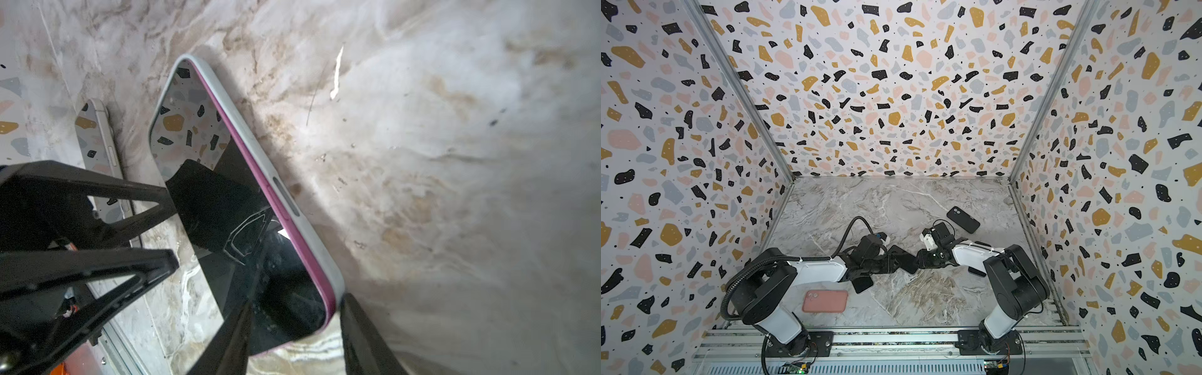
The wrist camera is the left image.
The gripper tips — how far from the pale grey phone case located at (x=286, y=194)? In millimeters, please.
~47 mm
